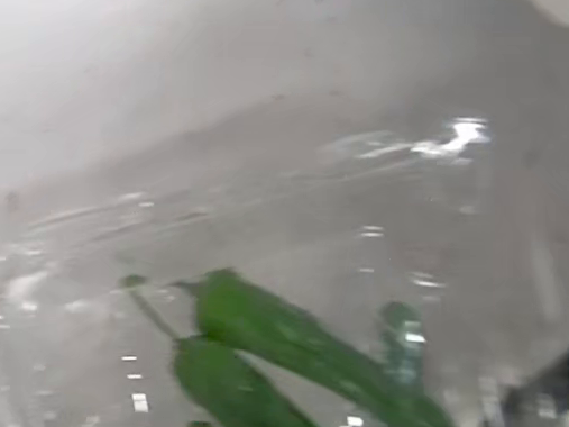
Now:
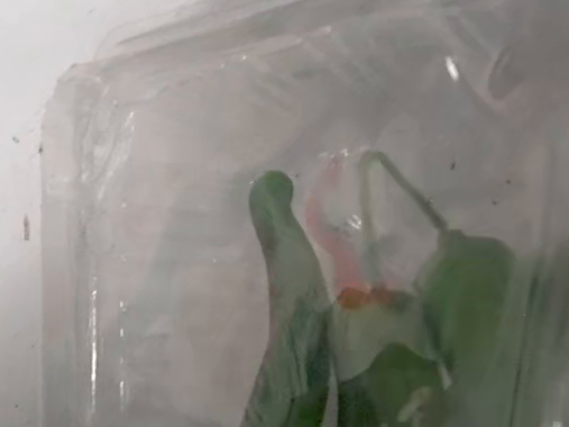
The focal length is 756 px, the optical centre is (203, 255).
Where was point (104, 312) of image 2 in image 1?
[89, 283]
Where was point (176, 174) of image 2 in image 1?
[161, 169]
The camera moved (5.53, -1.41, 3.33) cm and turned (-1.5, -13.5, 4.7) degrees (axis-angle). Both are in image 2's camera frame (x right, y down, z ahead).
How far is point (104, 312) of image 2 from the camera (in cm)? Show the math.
In image 1: (89, 283)
Lens distortion: small
Corrected for the turn = (89, 283) rotated by (1.5, 13.5, -4.7) degrees = (270, 265)
Disparity in x = 270 - 104 = 166 px
Pixels from centre = 270 - 203 = 67 px
Depth = (focal length * move right - pixels from centre * move ahead) / disparity = (756 * 5.53 - 67 * 3.33) / 166 = (4180.68 - 223.11) / 166 = 3957.57 / 166 = 23.8 cm
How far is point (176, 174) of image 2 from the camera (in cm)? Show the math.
In image 1: (161, 169)
Lens distortion: small
Corrected for the turn = (161, 169) rotated by (1.5, 13.5, -4.7) degrees = (333, 144)
Disparity in x = 333 - 176 = 157 px
Pixels from centre = 333 - 203 = 130 px
Depth = (focal length * move right - pixels from centre * move ahead) / disparity = (756 * 5.53 - 130 * 3.33) / 157 = (4180.68 - 432.9) / 157 = 3747.78 / 157 = 23.9 cm
